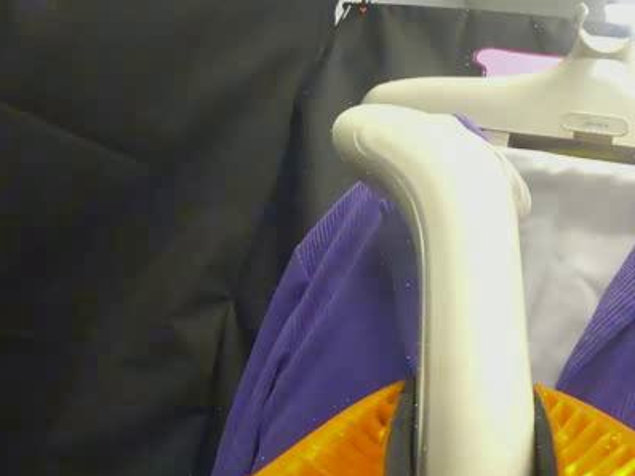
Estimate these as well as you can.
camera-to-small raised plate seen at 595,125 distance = 32.4 centimeters
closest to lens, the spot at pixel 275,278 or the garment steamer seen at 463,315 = The garment steamer seen at 463,315
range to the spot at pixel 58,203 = 68.8 centimeters
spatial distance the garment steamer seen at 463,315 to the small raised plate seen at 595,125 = 27.6 centimeters
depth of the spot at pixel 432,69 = 107.0 centimeters
